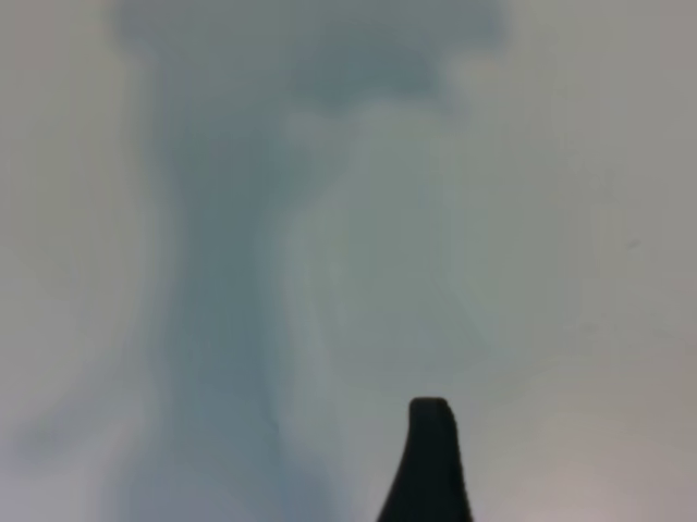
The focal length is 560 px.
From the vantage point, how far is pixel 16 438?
0.273 m

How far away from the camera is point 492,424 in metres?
0.252

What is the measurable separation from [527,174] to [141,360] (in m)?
0.194

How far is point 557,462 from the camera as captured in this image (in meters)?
0.252

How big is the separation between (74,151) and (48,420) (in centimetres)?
12.8

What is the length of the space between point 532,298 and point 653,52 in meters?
0.115

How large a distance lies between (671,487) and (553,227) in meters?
0.126

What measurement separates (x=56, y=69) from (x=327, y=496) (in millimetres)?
230

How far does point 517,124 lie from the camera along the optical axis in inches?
9.49

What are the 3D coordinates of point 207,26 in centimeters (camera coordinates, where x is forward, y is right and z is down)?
(24.6, -6.4, -9.6)

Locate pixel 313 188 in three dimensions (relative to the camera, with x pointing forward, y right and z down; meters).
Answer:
(0.248, -0.019, -0.026)

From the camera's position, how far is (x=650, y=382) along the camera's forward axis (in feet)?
0.806

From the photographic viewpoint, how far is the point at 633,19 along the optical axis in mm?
237

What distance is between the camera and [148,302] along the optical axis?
259 mm

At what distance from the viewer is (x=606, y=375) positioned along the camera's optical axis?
24.7cm

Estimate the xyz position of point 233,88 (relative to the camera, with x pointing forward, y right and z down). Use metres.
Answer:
(0.247, -0.053, -0.069)

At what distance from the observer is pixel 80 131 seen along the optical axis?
0.256m

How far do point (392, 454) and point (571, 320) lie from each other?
10.0cm
